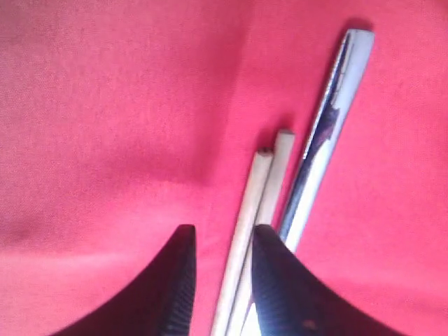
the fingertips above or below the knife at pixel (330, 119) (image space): Below
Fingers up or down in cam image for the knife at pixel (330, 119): Up
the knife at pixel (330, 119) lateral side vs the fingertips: Right
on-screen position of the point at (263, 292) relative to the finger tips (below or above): Below
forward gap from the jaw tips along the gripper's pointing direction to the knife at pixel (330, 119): 1.5 centimeters
